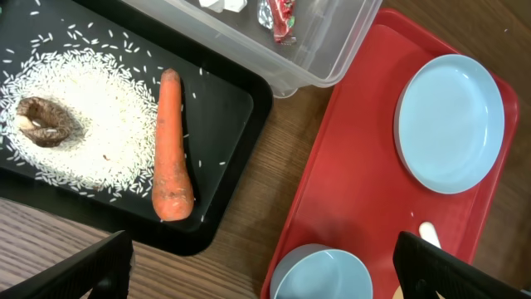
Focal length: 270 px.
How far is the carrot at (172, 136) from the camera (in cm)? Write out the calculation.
Physical span ≈ 14.5 cm
Opposite edges: (172, 70), (172, 220)
Apparent span = 220 - 70 = 150 px
Depth = focal length · physical span / apparent span = 270 · 14.5 / 150 = 26.1 cm
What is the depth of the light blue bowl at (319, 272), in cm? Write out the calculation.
Physical span ≈ 10.4 cm
Opposite edges: (275, 271), (367, 271)
Apparent span = 367 - 275 = 92 px
Depth = focal length · physical span / apparent span = 270 · 10.4 / 92 = 30.5 cm
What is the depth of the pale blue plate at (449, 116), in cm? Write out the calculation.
Physical span ≈ 18.6 cm
Opposite edges: (449, 55), (449, 193)
Apparent span = 193 - 55 = 138 px
Depth = focal length · physical span / apparent span = 270 · 18.6 / 138 = 36.4 cm
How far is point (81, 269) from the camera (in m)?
0.069
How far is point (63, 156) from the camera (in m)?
0.249
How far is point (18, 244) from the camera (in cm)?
24.7
